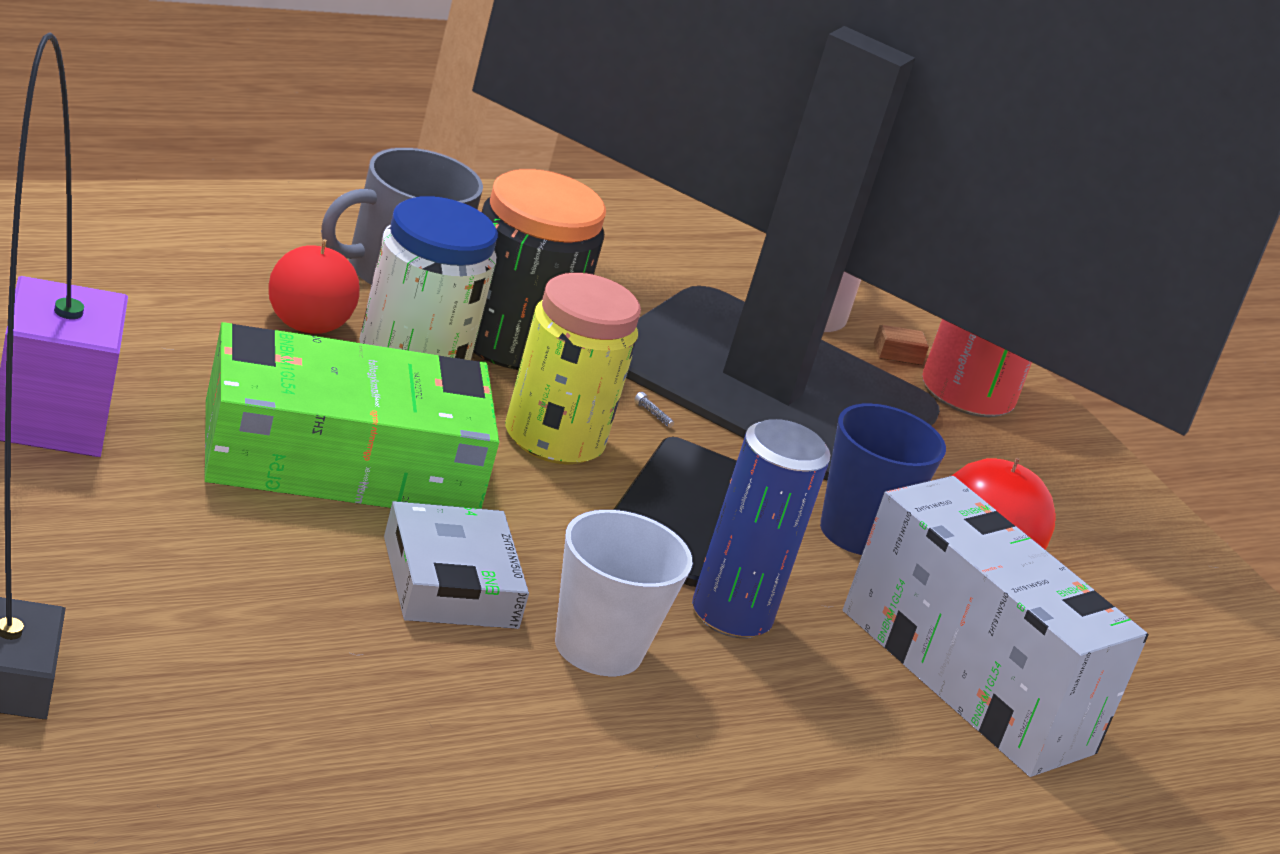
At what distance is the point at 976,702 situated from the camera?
1637mm

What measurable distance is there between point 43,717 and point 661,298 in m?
0.731

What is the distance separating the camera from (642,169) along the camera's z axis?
1932 millimetres

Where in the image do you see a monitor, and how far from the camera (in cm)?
(929, 179), 182.4 cm

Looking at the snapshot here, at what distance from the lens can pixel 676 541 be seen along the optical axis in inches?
62.88

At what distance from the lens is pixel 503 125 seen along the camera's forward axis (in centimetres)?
347.1

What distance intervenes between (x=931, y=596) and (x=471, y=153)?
193.5 centimetres

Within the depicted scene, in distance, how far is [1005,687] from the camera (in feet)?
5.304

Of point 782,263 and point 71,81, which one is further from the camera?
point 71,81

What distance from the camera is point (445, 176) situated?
1960mm

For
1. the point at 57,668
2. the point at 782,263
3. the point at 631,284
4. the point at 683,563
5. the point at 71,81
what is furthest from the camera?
the point at 71,81

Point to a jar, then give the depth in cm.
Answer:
(534,252), 182.1 cm

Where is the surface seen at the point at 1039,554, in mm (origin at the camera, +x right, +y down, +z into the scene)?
(247, 79, 1652)

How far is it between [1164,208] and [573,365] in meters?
0.401

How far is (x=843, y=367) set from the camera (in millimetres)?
1981

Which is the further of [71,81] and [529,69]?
[71,81]

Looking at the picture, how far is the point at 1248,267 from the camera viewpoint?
5.693 ft

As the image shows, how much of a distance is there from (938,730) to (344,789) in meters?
0.391

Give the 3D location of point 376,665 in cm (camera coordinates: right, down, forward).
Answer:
(-15.2, 13.8, 154.3)
